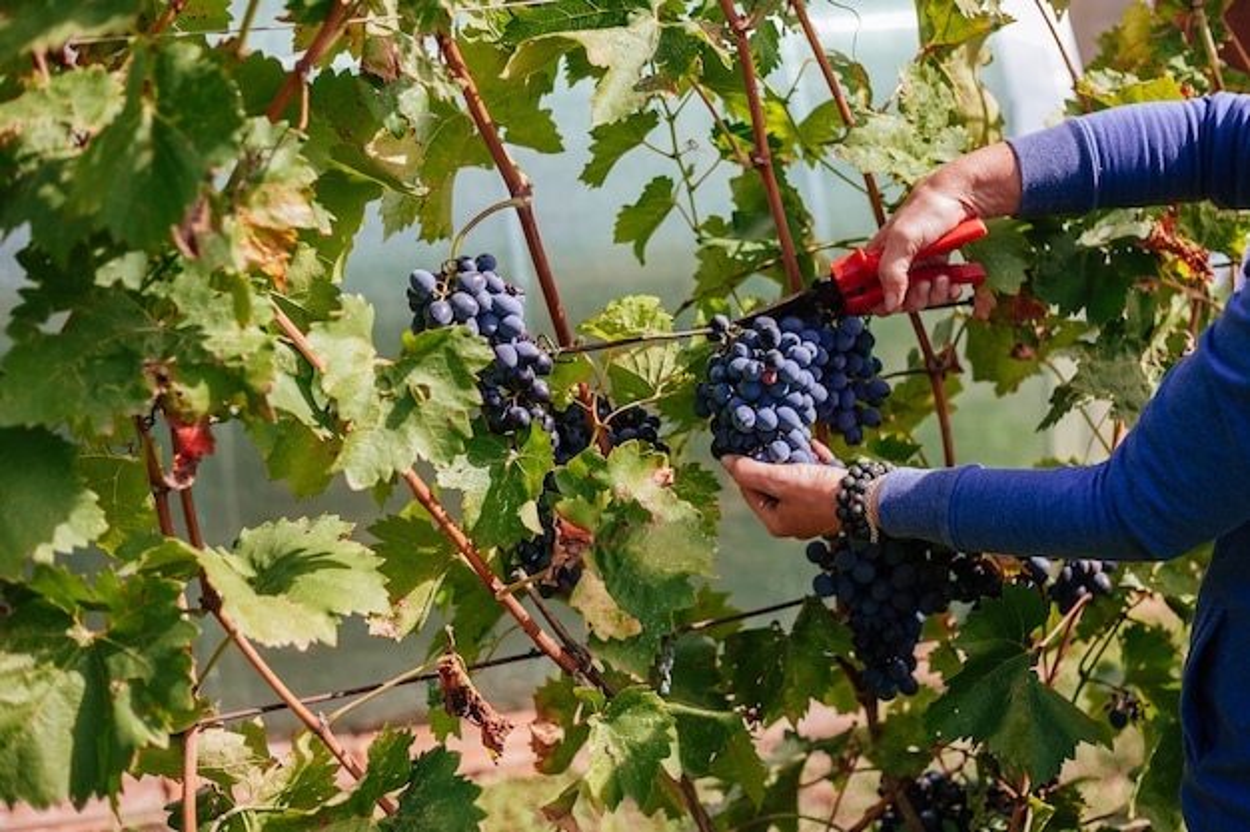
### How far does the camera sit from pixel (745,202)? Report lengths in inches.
90 inches

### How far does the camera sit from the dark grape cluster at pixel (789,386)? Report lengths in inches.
74 inches

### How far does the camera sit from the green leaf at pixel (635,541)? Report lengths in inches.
72 inches

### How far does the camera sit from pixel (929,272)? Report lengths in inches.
77 inches

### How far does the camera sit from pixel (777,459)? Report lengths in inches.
74 inches

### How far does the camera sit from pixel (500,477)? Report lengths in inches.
73 inches

